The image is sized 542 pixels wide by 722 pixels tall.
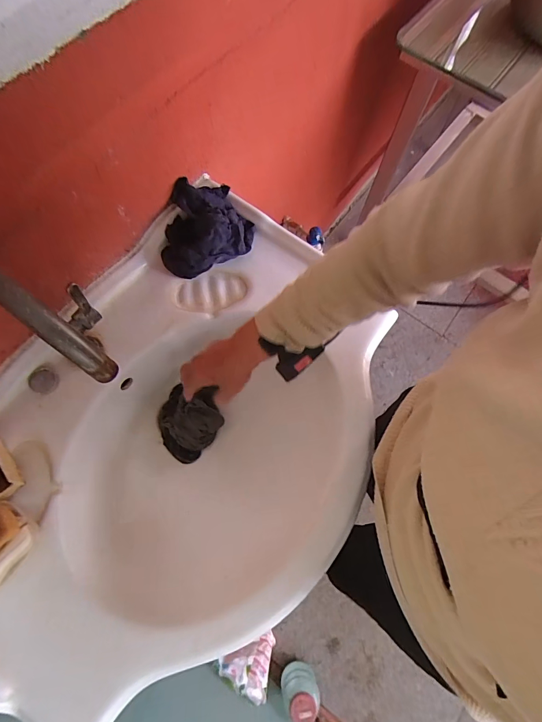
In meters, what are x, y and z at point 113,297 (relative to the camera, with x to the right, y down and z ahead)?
(-0.240, -0.097, 0.538)

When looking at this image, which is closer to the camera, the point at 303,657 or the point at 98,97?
the point at 98,97

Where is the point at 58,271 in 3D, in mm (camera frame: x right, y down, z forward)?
(-278, -117, 461)

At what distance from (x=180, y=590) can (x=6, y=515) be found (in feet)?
0.763

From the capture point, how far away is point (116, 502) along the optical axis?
0.481 meters

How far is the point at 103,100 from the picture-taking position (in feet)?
1.141

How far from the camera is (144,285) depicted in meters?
0.561

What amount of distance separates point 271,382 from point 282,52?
0.566m

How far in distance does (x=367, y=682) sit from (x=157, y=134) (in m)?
1.387

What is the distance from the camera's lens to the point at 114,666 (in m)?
0.400

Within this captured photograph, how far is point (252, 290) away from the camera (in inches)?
22.23

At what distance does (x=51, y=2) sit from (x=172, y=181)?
0.254 metres

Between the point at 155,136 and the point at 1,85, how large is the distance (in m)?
0.207

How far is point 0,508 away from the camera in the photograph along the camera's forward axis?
17.02 inches

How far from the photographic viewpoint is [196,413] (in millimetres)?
577

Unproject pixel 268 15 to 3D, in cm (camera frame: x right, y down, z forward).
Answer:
(-0.4, -48.3, 49.3)

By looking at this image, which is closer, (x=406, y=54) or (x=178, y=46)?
(x=178, y=46)

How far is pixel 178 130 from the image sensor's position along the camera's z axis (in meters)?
0.494

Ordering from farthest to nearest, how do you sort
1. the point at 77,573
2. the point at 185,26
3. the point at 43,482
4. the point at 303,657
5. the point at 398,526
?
the point at 303,657
the point at 43,482
the point at 77,573
the point at 185,26
the point at 398,526

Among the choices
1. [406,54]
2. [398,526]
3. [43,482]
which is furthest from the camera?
[406,54]

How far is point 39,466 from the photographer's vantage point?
477mm

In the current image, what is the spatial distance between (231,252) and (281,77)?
390 mm
